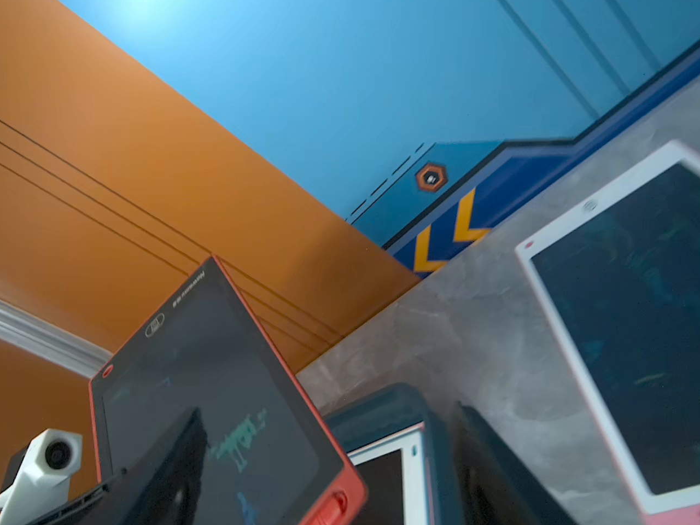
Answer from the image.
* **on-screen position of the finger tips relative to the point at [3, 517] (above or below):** above
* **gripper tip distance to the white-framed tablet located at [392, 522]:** 0.380 m
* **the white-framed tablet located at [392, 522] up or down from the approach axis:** down
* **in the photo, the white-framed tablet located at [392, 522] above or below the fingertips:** below
